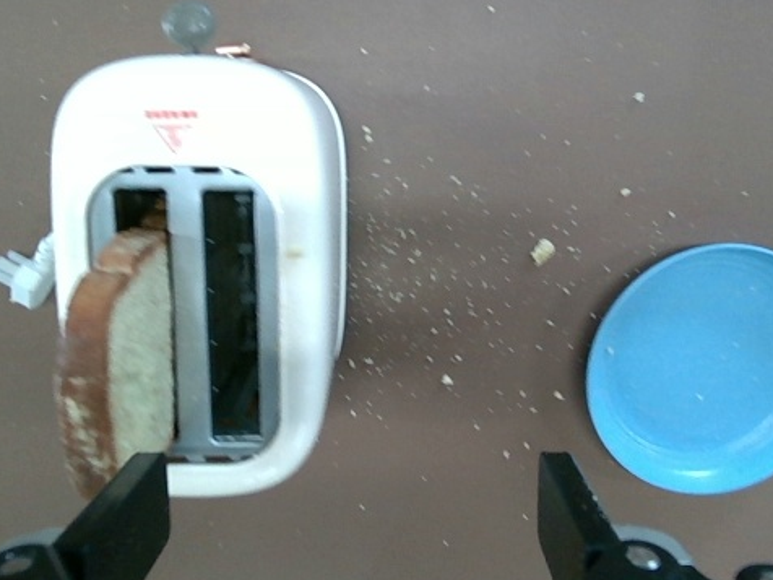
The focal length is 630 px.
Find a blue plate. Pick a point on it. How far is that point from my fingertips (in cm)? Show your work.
Where the fingertips would meet: pixel (355, 466), depth ~ 16.4 cm
Blue plate: pixel (716, 366), depth ~ 48.4 cm
Ahead = object depth - fingertip depth = 48.4 - 16.4 = 32.0 cm
Right of the fingertips ~ 25.9 cm
Down from the fingertips ~ 4.5 cm
Total distance = sqrt(ahead**2 + right**2 + down**2) = sqrt(32.0**2 + 25.9**2 + 4.5**2) = 41.4 cm
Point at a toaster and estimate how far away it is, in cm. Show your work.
Location: (224, 140)
Opposite edges: (198, 54), (198, 496)
Apparent span = 496 - 54 = 442 px
Actual span ~ 21.9 cm
Depth = focal length * actual span / apparent span = 630 * 21.9 / 442 = 31.2 cm
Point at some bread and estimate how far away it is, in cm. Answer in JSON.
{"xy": [114, 387], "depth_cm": 24.0}
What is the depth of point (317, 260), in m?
0.305
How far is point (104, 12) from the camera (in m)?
0.427
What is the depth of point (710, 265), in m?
0.463
